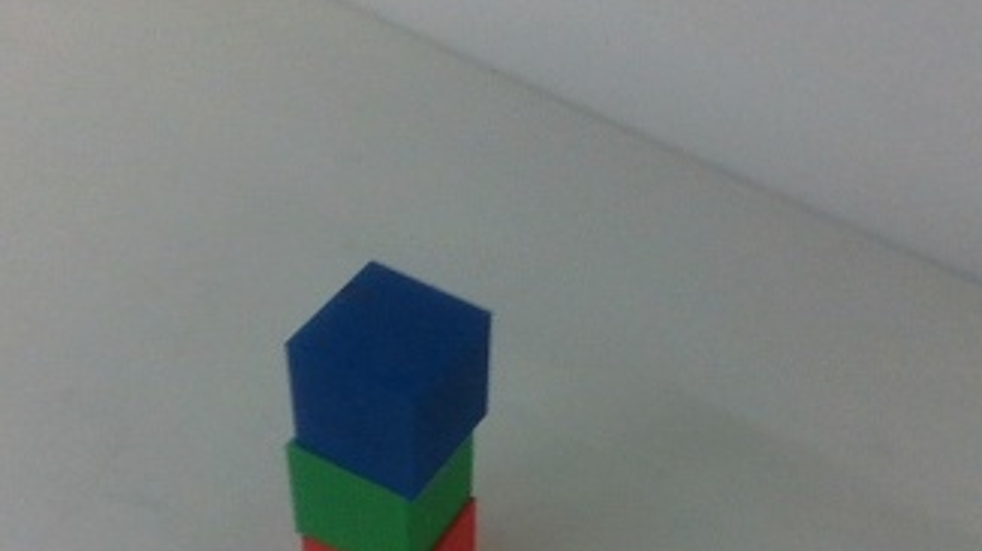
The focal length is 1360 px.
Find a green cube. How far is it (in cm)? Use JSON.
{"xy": [356, 516], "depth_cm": 49.2}
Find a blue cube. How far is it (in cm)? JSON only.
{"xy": [393, 347], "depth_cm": 45.4}
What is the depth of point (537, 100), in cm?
81.7
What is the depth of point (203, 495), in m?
0.599
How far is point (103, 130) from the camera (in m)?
0.776
